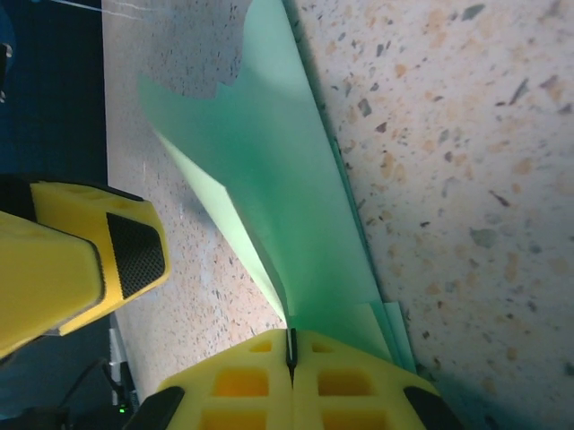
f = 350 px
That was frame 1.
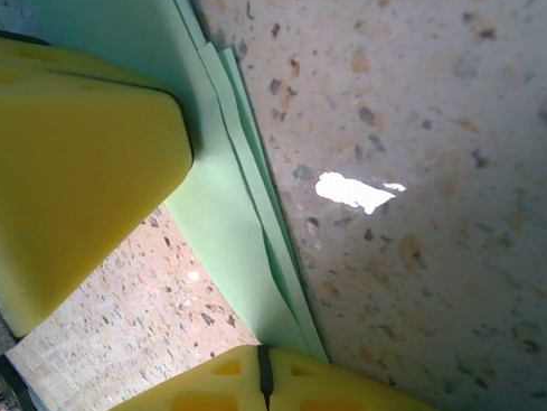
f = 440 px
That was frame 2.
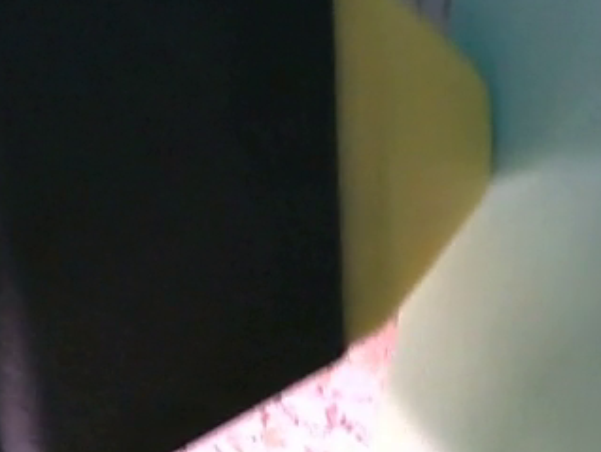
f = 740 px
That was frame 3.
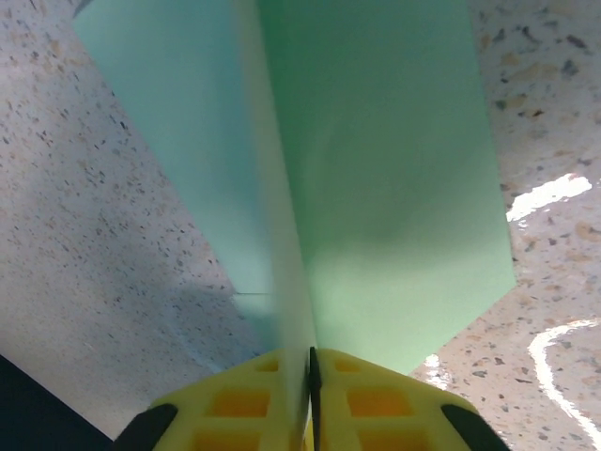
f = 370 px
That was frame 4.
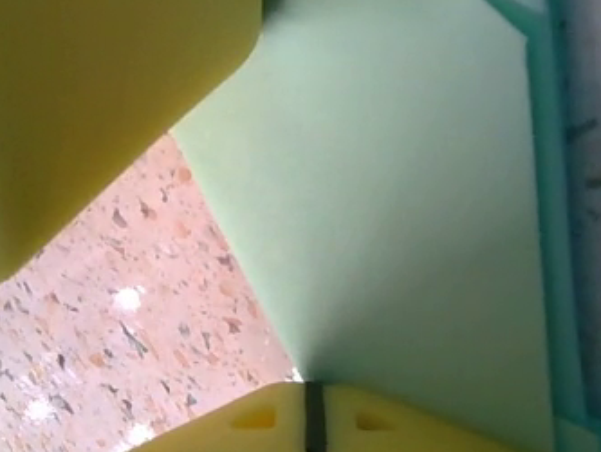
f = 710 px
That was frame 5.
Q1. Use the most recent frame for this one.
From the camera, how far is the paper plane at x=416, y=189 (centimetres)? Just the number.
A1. 7.3

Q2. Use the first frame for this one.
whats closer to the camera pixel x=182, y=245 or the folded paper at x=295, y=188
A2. folded paper at x=295, y=188

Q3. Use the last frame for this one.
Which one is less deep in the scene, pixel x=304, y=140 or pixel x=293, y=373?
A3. pixel x=304, y=140

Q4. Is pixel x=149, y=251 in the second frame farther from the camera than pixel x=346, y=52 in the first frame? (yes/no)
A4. yes

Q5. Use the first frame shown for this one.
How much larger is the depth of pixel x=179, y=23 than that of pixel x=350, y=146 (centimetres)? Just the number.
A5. 11.7

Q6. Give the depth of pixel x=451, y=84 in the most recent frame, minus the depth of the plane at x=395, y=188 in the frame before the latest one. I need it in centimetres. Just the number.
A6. -2.3

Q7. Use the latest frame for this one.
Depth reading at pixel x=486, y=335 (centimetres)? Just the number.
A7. 7.5

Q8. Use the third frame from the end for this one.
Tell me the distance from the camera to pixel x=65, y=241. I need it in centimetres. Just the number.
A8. 6.0

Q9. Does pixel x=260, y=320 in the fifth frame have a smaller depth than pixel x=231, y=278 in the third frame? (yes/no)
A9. no

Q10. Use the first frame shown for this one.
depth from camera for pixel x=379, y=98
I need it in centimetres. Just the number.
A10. 7.9

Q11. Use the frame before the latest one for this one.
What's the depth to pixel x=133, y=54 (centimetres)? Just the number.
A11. 9.8

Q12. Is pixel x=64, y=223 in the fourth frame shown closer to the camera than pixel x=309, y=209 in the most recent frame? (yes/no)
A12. no

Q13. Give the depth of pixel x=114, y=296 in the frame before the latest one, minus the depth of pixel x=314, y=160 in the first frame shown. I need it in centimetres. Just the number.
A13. 10.9

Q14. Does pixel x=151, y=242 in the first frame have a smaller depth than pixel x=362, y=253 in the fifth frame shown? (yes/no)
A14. no

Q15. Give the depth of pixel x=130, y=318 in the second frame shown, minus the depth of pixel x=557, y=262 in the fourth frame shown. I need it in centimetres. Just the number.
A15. 5.8

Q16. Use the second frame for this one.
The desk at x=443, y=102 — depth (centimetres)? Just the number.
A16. 5.0

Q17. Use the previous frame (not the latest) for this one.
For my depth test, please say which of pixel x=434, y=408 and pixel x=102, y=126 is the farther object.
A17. pixel x=102, y=126

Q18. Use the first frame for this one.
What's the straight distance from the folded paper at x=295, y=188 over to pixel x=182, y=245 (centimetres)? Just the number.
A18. 14.2

